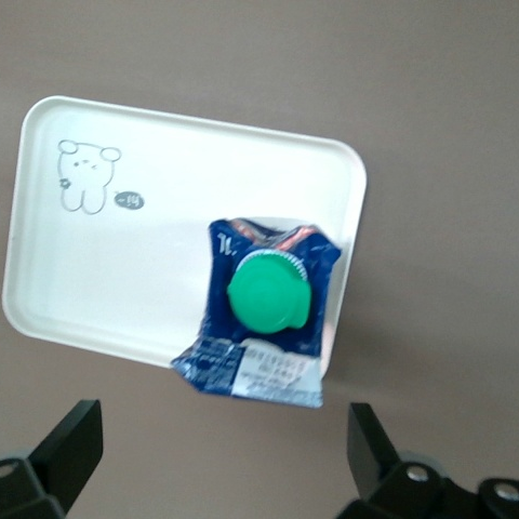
Distance from the fingertips to the green cap: 1.9 in.
